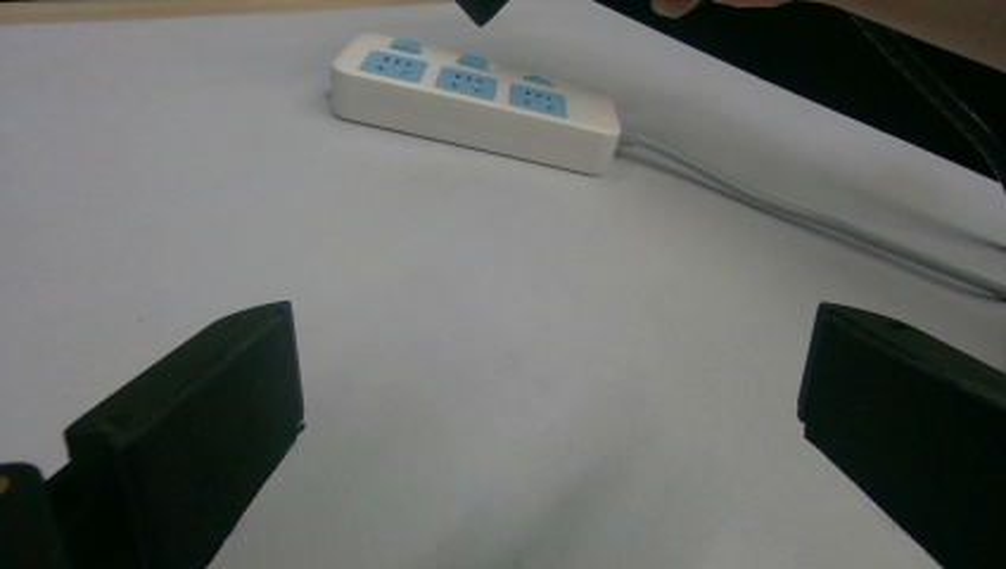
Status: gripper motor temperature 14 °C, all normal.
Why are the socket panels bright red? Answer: The socket panels are not red; they are light blue.
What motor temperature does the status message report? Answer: 14 °C
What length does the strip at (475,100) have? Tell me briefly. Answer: The actual length of the strip at (475,100) is close to 16.4cm.
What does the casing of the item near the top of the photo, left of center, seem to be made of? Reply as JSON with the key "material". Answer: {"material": "plastic"}
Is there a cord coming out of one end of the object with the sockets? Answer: Yes, a cord runs from its right end.
